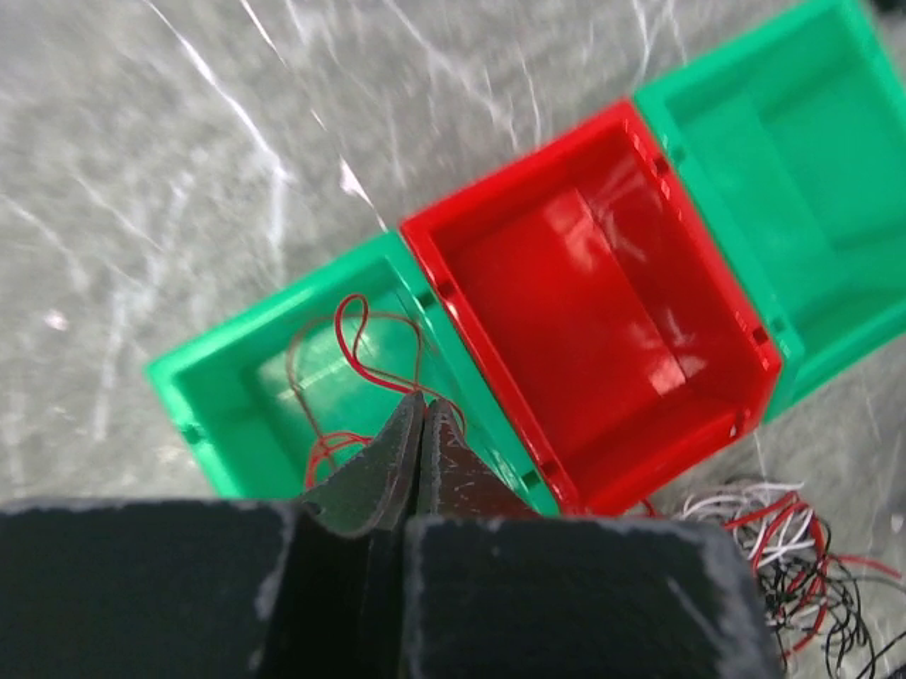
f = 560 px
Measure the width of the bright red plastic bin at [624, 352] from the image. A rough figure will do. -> The true width of the bright red plastic bin at [624, 352] is 0.12 meters.
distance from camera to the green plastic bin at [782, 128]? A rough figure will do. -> From where the picture was taken, the green plastic bin at [782, 128] is about 0.32 meters away.
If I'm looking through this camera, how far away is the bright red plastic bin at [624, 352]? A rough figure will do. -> The depth of the bright red plastic bin at [624, 352] is 0.32 meters.
